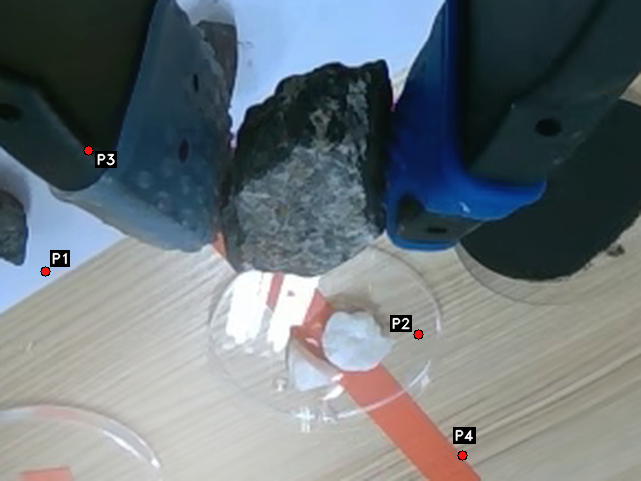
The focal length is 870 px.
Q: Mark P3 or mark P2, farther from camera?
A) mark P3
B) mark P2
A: B) mark P2
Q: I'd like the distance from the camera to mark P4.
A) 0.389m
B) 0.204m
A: A) 0.389m
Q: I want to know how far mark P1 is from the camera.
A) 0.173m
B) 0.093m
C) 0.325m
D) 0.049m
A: C) 0.325m
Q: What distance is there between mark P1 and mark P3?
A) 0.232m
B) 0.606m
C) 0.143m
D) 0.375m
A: A) 0.232m
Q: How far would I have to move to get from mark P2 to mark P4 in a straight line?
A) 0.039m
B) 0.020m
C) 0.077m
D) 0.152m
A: C) 0.077m
